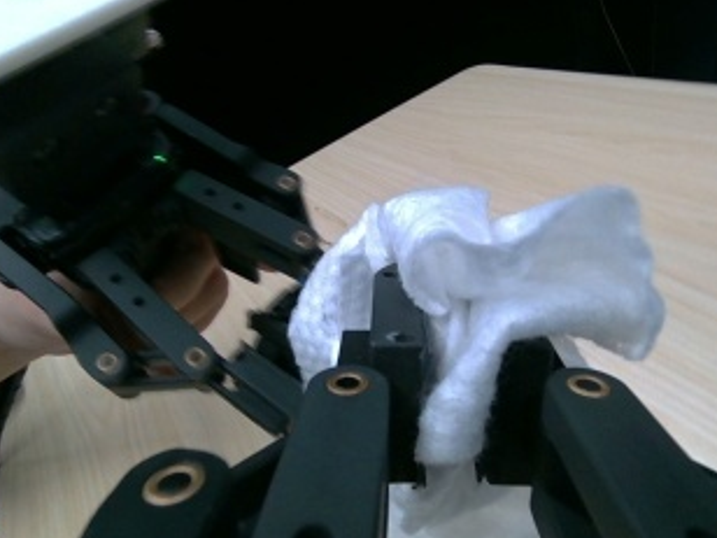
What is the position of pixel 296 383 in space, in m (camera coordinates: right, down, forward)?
(-0.016, 0.030, 0.136)

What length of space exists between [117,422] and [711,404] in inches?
12.79

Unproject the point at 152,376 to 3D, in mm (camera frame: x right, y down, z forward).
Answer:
(-56, 29, 142)

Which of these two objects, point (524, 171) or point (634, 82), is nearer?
point (524, 171)

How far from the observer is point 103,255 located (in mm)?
148

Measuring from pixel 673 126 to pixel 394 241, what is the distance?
39.2 cm

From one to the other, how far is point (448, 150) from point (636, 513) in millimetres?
449

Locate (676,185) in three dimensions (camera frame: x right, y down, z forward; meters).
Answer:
(0.213, -0.056, 0.325)

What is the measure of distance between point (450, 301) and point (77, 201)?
11.7 centimetres

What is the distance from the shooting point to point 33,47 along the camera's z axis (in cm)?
10.8

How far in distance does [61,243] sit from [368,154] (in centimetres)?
40.5

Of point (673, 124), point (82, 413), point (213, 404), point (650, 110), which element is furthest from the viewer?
point (650, 110)

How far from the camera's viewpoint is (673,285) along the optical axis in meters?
0.26

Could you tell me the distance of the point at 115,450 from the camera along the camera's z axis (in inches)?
12.03

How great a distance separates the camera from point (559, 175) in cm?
37.7

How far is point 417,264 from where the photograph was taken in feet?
0.26

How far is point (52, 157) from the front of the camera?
13.1cm

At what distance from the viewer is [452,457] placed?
2.99 inches

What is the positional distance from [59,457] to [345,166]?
13.37 inches

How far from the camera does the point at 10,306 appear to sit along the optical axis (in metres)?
0.19

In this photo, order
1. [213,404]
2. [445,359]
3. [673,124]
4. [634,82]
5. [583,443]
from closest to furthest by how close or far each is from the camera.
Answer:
[583,443]
[445,359]
[213,404]
[673,124]
[634,82]

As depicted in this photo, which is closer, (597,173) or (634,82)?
(597,173)

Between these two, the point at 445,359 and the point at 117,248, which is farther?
the point at 117,248
